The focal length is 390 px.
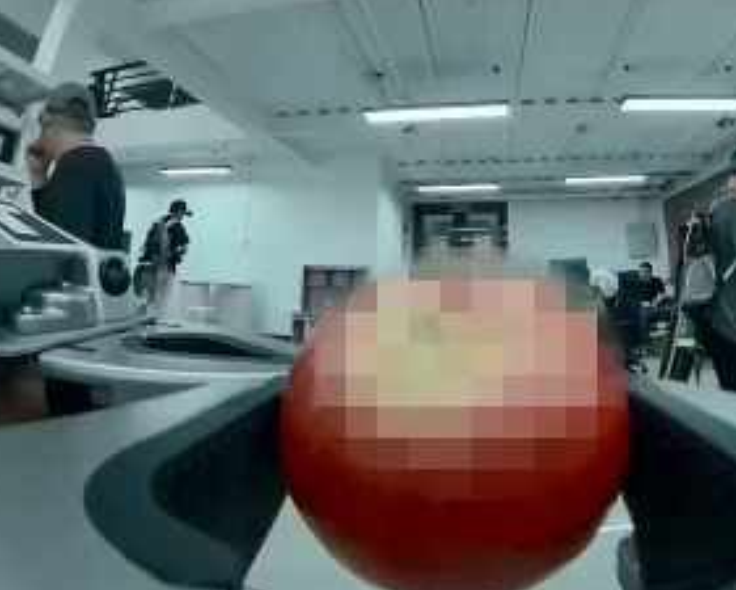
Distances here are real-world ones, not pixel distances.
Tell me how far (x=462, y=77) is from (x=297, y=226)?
126.31 inches

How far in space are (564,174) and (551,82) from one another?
229.6cm

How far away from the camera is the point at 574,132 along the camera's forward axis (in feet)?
12.769

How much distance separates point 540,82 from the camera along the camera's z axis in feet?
9.436

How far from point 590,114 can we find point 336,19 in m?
2.791

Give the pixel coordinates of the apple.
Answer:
(454,428)

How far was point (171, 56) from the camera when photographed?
2.613 meters

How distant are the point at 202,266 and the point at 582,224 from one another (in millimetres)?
5649

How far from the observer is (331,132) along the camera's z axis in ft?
14.384

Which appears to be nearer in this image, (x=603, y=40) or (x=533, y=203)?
(x=603, y=40)

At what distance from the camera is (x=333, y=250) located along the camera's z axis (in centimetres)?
533.6

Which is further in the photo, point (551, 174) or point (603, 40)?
point (551, 174)

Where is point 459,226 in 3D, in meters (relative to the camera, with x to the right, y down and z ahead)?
(1.335, -0.974, 5.628)

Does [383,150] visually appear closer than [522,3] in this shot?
No

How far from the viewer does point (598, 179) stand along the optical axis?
4.741 meters

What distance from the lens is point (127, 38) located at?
2236 millimetres

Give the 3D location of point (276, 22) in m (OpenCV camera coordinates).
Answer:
(-0.749, -1.883, 2.391)

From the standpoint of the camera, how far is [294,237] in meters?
5.463
